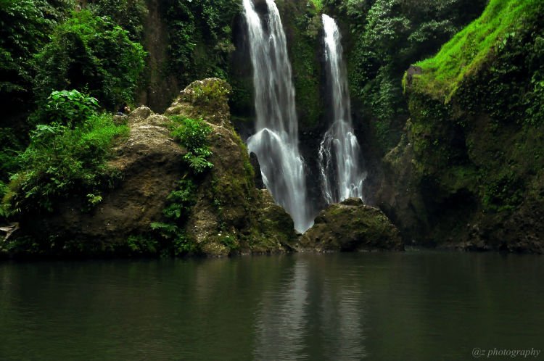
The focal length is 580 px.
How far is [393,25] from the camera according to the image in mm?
28109

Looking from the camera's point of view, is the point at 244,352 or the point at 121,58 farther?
the point at 121,58

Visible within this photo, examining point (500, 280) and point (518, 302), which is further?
point (500, 280)

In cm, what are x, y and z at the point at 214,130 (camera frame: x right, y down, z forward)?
(-180, -157, 1802)

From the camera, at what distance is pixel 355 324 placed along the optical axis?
5570 millimetres

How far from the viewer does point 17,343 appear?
4625mm

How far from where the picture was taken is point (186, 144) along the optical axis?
17062 millimetres

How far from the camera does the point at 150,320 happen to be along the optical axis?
5.68 metres

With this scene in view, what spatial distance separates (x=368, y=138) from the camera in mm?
30328

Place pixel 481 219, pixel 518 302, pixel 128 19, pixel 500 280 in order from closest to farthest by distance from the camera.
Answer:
1. pixel 518 302
2. pixel 500 280
3. pixel 481 219
4. pixel 128 19

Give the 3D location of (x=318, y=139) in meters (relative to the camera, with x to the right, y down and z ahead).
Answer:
(2.46, -2.16, 30.39)

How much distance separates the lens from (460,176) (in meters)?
21.5

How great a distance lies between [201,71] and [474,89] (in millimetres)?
13703

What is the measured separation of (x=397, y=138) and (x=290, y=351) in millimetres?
25431

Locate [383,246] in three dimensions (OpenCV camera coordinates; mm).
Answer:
(3786, 2232, 19625)

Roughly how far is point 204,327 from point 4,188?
12237mm

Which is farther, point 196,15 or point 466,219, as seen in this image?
point 196,15

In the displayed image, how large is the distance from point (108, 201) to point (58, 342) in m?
11.2

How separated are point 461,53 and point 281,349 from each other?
19.9m

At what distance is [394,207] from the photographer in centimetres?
2606

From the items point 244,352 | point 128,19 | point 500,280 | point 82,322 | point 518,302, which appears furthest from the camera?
point 128,19

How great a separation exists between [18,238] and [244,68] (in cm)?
1768

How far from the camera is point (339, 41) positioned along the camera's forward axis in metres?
32.7
